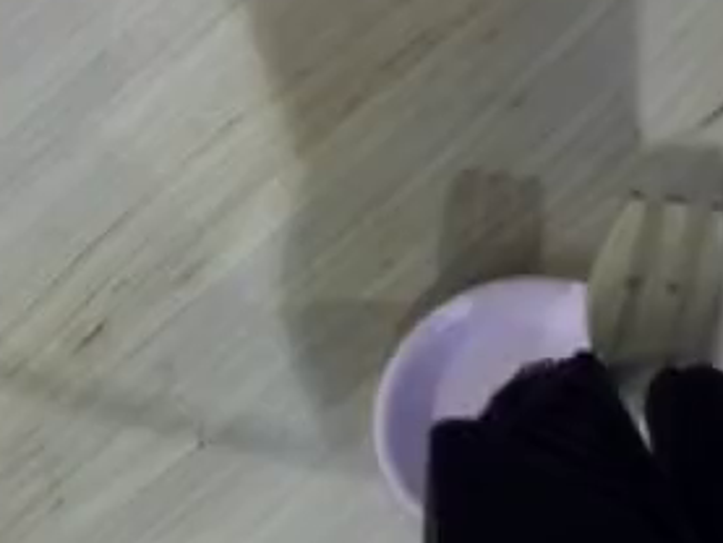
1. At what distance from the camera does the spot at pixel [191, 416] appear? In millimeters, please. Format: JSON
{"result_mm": 249}
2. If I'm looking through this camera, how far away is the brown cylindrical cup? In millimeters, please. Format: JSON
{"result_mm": null}
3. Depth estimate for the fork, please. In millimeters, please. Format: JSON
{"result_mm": 193}
